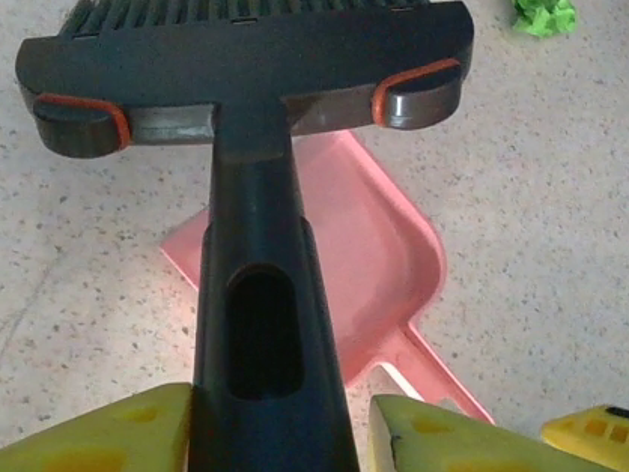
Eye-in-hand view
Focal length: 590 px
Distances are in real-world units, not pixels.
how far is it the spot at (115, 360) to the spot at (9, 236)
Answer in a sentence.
The estimated distance from the spot at (9, 236) to the spot at (115, 360) is 8.4 cm.
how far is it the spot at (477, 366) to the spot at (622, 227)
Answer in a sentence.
The estimated distance from the spot at (622, 227) to the spot at (477, 366) is 18.0 cm.
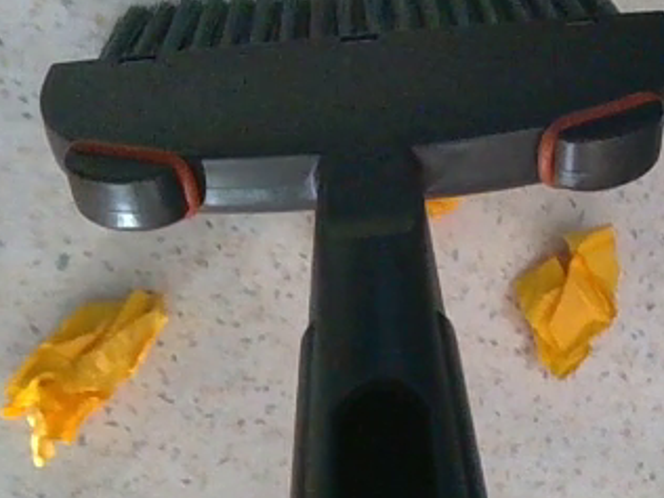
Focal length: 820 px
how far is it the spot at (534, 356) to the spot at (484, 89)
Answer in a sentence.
The estimated distance from the spot at (484, 89) to the spot at (534, 356) is 16.0 cm.
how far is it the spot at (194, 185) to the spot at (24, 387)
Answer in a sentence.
The estimated distance from the spot at (24, 387) to the spot at (194, 185) is 11.5 cm.
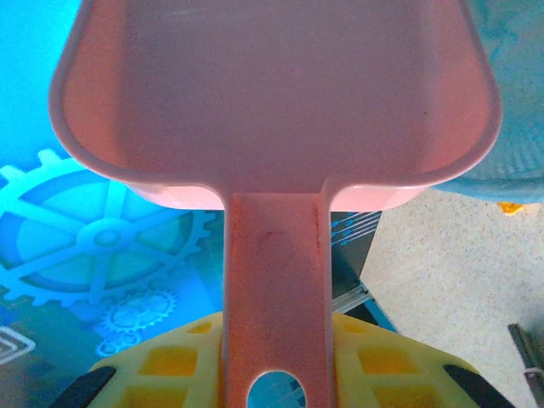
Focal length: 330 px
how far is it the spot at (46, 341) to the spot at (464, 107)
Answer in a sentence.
The estimated distance from the spot at (464, 107) to the spot at (46, 341) is 62.0 cm.
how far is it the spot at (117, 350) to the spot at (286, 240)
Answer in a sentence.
The estimated distance from the spot at (286, 240) to the spot at (117, 350) is 66.2 cm.
